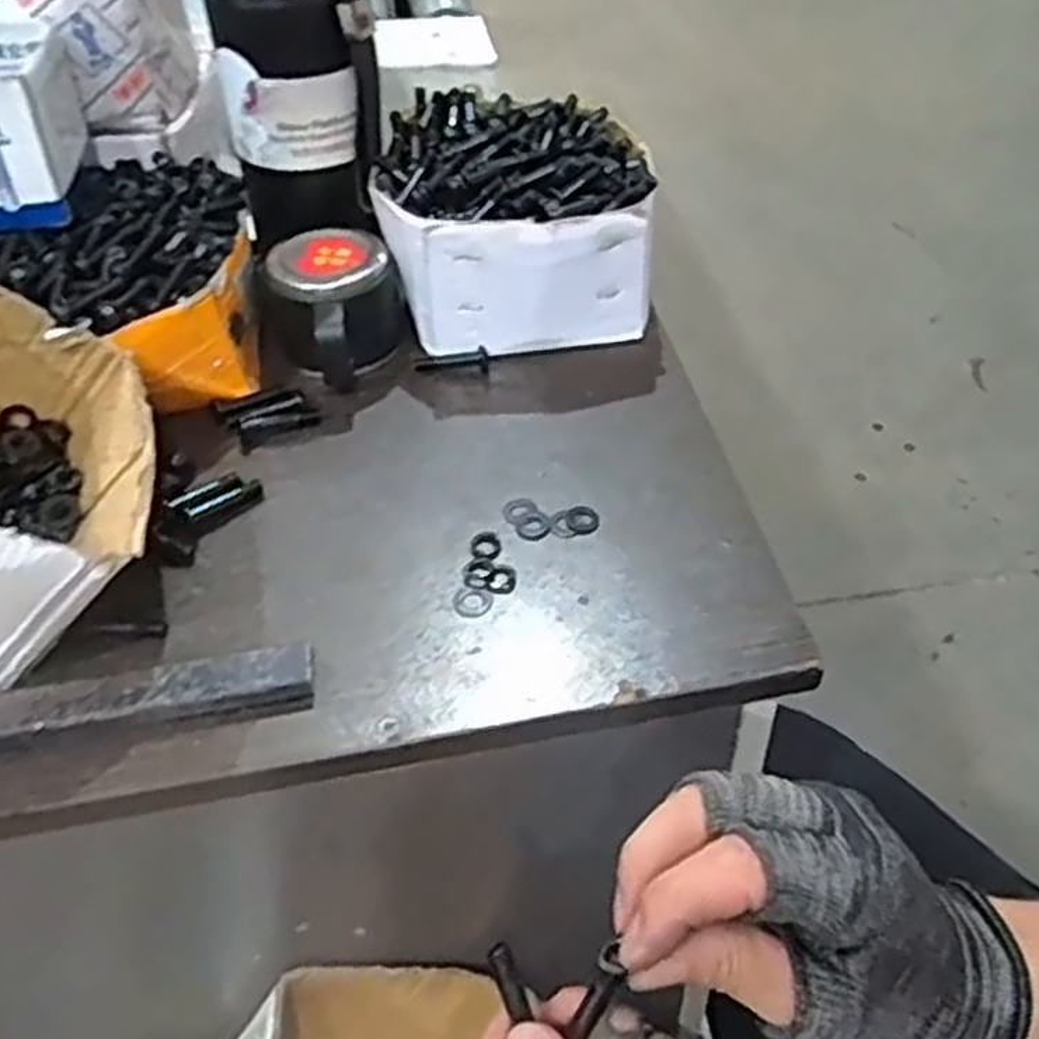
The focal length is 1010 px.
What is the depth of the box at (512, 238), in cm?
57.4
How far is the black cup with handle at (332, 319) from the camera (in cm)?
52.1
